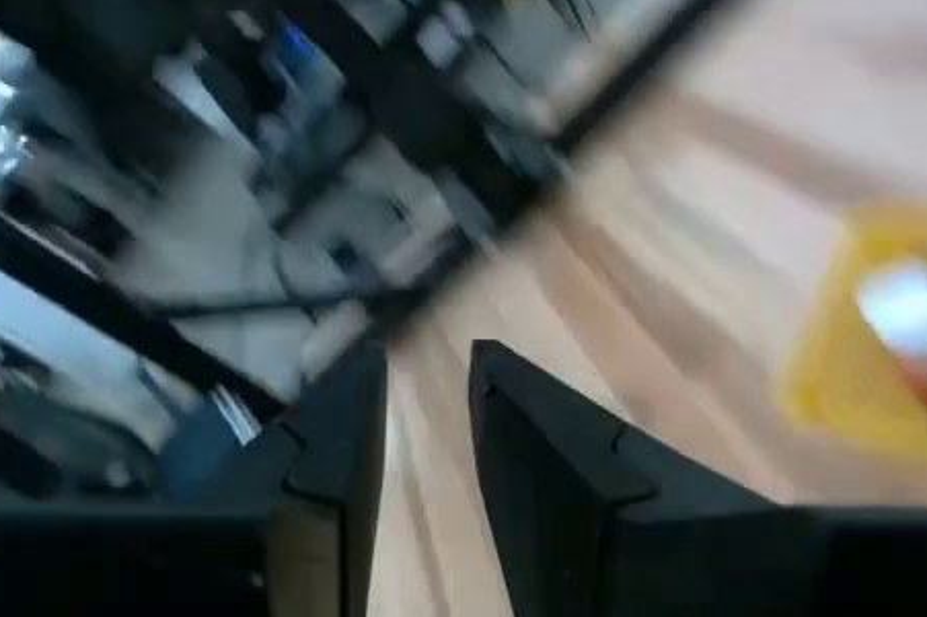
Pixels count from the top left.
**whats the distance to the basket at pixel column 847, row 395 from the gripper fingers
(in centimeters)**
Around 29.6cm.

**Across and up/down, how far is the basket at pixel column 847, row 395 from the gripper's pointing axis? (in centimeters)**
Right by 21.4cm and down by 11.5cm.

